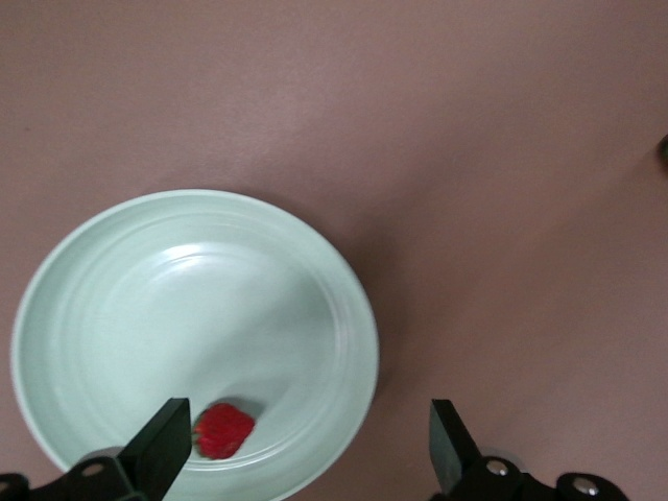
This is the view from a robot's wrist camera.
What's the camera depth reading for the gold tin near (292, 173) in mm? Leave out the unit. not in view
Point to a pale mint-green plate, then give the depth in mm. (187, 302), 240 millimetres
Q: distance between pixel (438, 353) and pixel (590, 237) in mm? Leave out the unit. 128
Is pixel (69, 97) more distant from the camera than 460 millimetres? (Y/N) N
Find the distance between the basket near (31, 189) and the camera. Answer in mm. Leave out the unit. basket not visible
